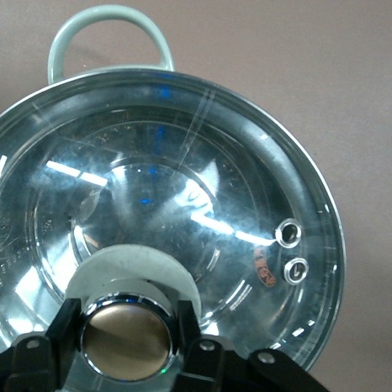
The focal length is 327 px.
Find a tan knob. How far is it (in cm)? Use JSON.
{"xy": [125, 336], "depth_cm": 13.4}
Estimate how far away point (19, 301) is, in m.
0.213
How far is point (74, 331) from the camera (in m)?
0.146
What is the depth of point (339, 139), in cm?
29.8
